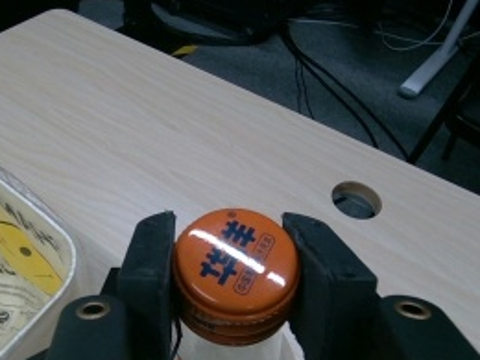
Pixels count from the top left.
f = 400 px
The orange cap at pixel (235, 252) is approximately 25mm in width.
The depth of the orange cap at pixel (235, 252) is 87mm.
